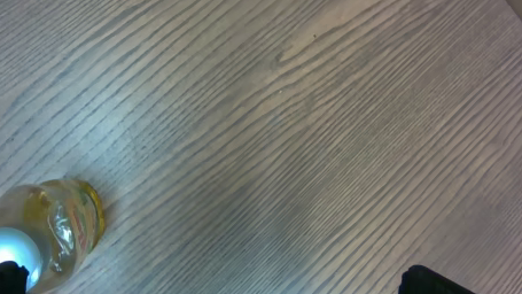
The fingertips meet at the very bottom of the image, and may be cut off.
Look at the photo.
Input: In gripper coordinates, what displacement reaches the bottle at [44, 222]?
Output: left by 91 millimeters, then down by 42 millimeters, then forward by 83 millimeters
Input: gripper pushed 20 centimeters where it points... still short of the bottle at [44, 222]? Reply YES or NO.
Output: NO
